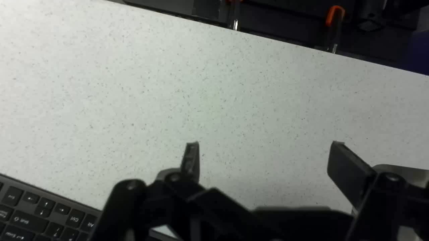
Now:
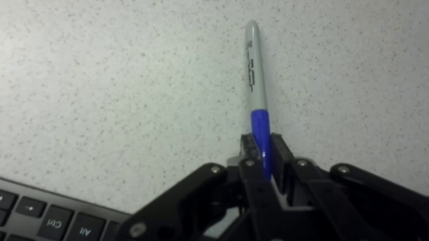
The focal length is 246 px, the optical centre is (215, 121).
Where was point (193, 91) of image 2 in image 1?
[161, 149]
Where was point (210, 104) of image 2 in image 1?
[170, 158]
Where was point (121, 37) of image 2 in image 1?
[120, 113]
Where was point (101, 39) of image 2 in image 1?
[107, 113]
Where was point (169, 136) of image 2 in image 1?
[143, 175]
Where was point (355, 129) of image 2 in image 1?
[259, 180]
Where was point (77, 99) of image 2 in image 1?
[90, 149]
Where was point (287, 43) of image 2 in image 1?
[226, 123]
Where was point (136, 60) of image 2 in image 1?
[128, 128]
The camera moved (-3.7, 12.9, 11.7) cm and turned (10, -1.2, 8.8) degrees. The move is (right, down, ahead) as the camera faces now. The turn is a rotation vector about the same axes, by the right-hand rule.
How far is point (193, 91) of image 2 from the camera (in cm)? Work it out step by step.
Match in image 1: (161, 149)
Lens distortion: small
Without the rotation = (161, 149) rotated by (-10, 1.2, -8.8) degrees = (173, 201)
Shift in y = 201 - 91 = 110 px
Pixels from centre = 201 - 121 = 80 px
Depth = (focal length * move down - pixels from centre * move ahead) / shift = (246 * 12.9 - 80 * 11.7) / 110 = (3173.4 - 936) / 110 = 2237.4 / 110 = 20.3 cm
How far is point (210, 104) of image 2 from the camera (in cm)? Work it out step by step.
Match in image 1: (170, 158)
Lens distortion: small
Without the rotation = (170, 158) rotated by (-10, 1.2, -8.8) degrees = (183, 210)
Shift in y = 210 - 104 = 106 px
Pixels from centre = 210 - 121 = 89 px
Depth = (focal length * move down - pixels from centre * move ahead) / shift = (246 * 12.9 - 89 * 11.7) / 106 = (3173.4 - 1041.3) / 106 = 2132.1 / 106 = 20.1 cm
